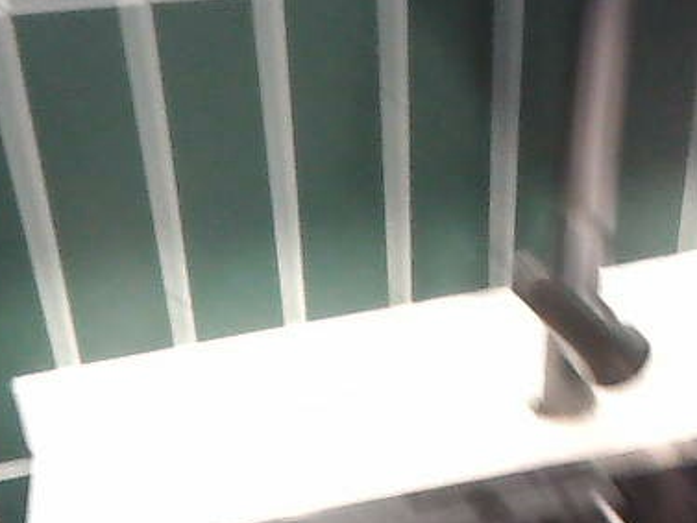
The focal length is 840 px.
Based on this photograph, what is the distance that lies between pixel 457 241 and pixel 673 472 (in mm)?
205

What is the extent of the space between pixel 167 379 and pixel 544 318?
253 mm

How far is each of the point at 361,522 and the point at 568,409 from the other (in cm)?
17.3

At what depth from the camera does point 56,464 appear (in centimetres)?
54.7

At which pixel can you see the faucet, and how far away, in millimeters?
[592,128], 501 millimeters

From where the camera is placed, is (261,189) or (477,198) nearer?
(261,189)

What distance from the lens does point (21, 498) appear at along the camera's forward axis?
1.876 ft

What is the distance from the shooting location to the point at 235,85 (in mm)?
520

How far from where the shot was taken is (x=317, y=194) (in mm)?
559

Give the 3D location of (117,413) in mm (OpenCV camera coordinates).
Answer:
(-158, 104, 566)

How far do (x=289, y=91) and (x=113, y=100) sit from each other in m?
0.108

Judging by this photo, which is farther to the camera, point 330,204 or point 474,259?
point 474,259

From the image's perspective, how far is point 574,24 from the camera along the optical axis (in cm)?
56.6

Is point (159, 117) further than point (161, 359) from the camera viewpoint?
No

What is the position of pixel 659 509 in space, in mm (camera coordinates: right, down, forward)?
(196, 157, 534)

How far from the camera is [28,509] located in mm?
576

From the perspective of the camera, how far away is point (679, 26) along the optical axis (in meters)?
0.587

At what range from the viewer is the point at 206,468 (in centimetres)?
54.0
